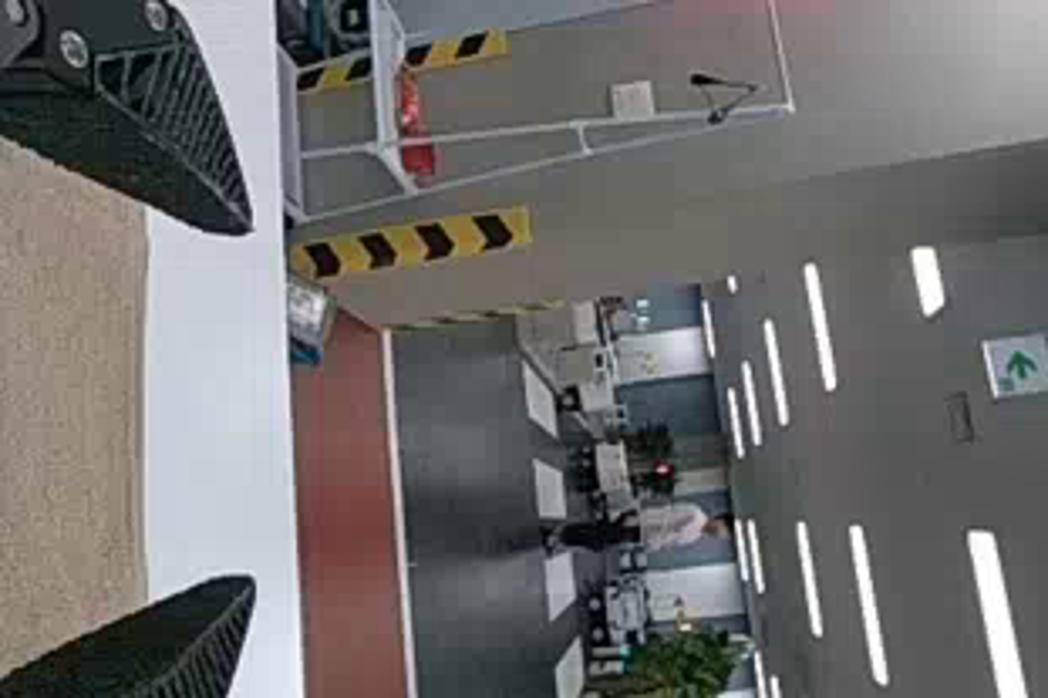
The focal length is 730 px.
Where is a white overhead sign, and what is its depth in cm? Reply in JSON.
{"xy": [1019, 355], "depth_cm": 279.8}
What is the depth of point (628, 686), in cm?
828.1
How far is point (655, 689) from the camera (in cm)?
825.1
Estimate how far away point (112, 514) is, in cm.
36.2
